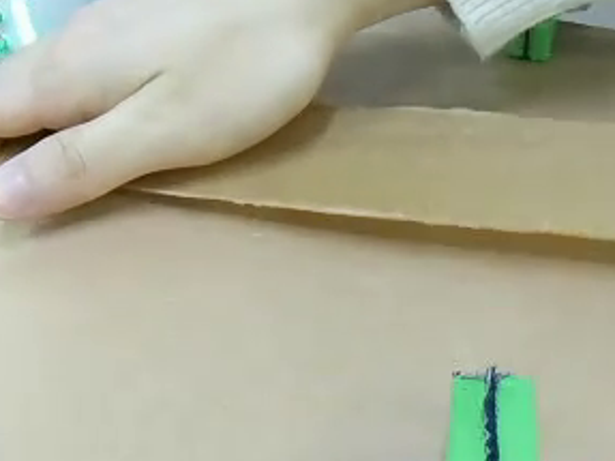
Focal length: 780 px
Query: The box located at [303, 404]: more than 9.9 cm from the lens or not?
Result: yes
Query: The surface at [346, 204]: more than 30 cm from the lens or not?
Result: no
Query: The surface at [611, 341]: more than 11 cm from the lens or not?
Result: yes
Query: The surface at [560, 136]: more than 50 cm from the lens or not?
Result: no
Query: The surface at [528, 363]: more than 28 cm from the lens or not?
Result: no
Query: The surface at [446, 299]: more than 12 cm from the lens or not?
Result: yes
